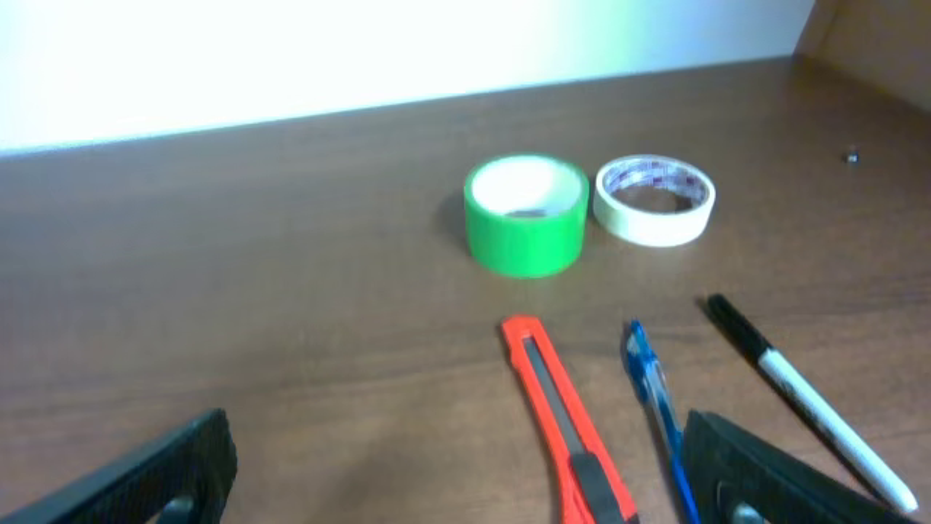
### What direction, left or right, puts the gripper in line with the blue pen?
right

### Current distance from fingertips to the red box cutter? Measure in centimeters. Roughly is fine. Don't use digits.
fifteen centimetres

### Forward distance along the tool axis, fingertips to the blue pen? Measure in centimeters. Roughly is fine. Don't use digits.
fifteen centimetres

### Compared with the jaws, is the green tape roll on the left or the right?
right

